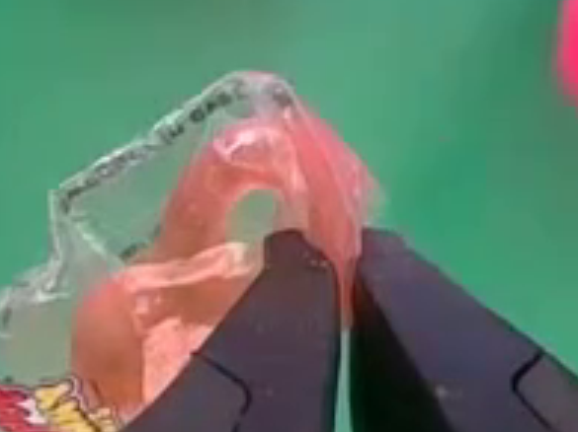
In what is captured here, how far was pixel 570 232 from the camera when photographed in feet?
1.326

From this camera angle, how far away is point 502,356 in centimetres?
7.6

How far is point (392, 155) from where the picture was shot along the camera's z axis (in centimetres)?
41.2

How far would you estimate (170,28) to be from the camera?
43.3 centimetres

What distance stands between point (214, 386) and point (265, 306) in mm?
15

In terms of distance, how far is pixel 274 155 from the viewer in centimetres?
11.6

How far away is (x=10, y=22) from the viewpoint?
1.392 feet

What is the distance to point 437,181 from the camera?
409mm

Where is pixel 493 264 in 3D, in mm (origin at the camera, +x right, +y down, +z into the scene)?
(80, 18, 391)

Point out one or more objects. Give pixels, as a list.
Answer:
- clear-wrapped candy (158,270)

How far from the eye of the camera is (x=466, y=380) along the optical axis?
0.072 meters

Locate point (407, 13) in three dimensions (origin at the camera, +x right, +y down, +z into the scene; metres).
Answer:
(0.056, -0.097, 0.457)
